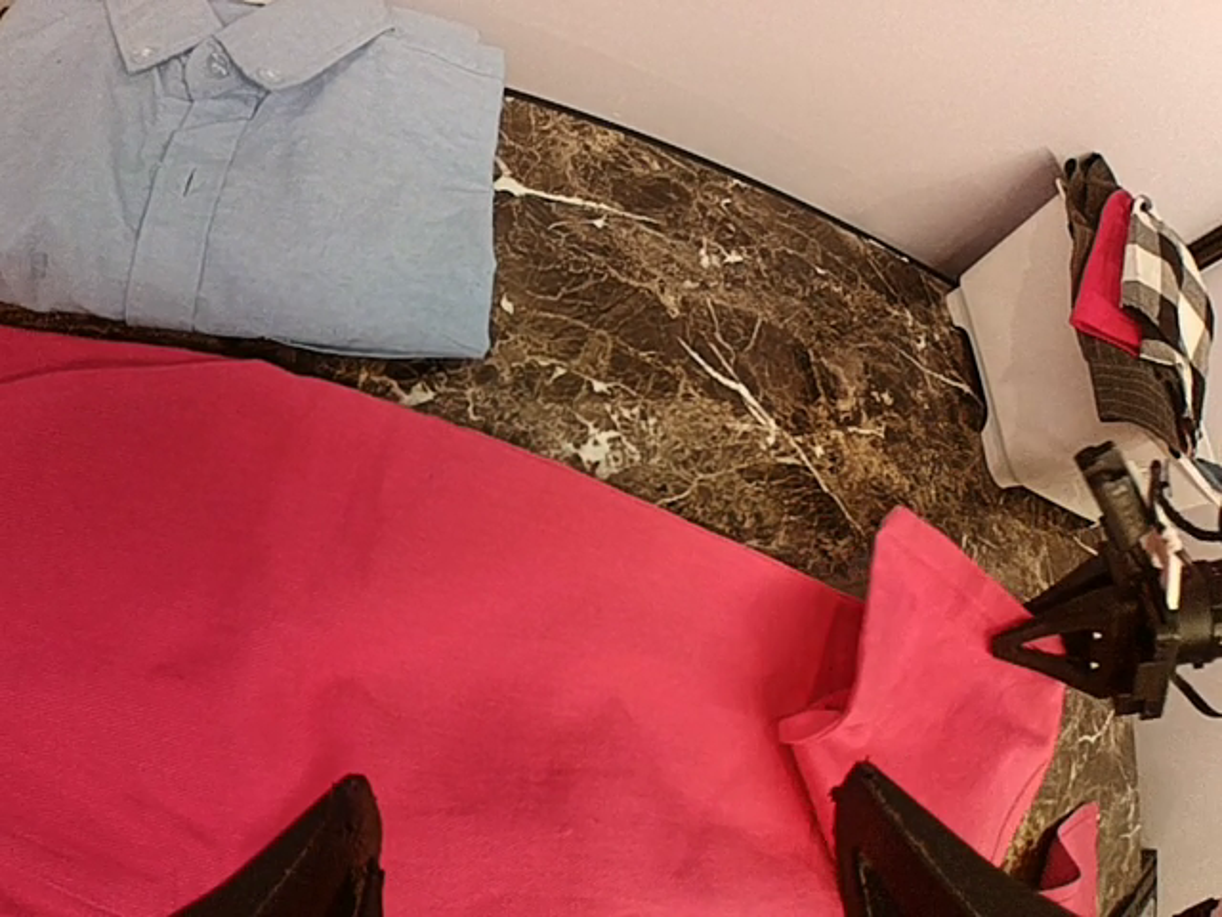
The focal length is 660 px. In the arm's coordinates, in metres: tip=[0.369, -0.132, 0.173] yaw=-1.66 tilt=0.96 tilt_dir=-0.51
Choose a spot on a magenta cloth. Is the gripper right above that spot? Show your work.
Magenta cloth: pixel (281, 583)
Going straight down, the gripper lands at: (403, 766)
Offset right in the image ≈ -0.049 m
Offset up in the image ≈ 0.060 m
Image right, in the arm's axes = (cos(yaw), sin(yaw)) = (cos(-1.66), sin(-1.66)) = (-0.089, -0.996)
Image up, in the arm's axes = (-sin(yaw), cos(yaw)) = (0.996, -0.089)
Move = offset right × image right + offset up × image up = -0.049 × (-0.089, -0.996) + 0.060 × (0.996, -0.089) = (0.064, 0.043) m
Target = tip + move = (0.369, -0.132) + (0.064, 0.043) = (0.433, -0.089) m
Length of the move = √(0.064² + 0.043²) = 0.077 m
Lined up (within 0.02 m)? 0.077 ≥ 0.02, so no
